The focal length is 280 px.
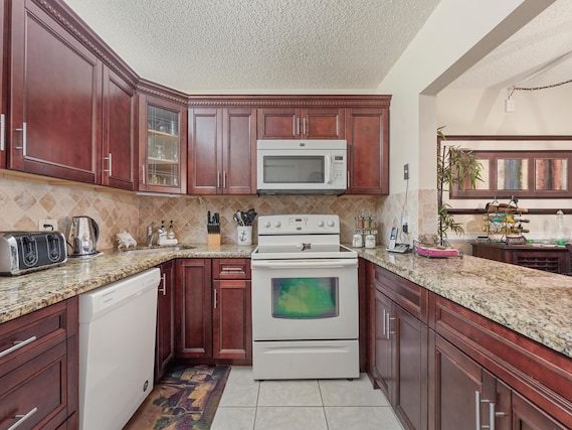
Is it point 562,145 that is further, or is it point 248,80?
point 562,145

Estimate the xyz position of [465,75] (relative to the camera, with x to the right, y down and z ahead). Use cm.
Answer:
(180, -140, 280)

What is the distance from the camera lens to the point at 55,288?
39.3 inches

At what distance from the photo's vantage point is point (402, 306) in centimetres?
145

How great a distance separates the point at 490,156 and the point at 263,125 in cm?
246

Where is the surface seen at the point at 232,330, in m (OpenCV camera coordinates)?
(-0.41, 0.88, 2.09)

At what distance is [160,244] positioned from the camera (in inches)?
96.7

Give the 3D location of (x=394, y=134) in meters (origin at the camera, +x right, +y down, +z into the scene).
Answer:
(0.91, -0.68, 2.35)

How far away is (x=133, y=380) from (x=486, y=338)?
1635mm

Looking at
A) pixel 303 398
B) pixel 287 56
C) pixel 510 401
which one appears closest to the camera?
pixel 510 401

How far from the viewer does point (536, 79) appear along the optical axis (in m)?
2.85

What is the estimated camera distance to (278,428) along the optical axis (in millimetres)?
1534

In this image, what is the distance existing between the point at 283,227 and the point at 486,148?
2394 millimetres

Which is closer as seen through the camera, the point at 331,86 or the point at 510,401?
the point at 510,401

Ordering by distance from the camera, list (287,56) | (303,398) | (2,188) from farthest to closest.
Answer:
(287,56)
(303,398)
(2,188)

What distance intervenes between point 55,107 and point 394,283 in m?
2.00

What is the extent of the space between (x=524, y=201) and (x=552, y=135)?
807mm

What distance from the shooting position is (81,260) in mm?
1632

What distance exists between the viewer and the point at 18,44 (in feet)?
3.77

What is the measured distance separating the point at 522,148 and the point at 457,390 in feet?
10.2

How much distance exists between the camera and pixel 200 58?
2223 mm

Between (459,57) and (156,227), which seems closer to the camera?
(459,57)

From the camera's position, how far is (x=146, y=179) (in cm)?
221
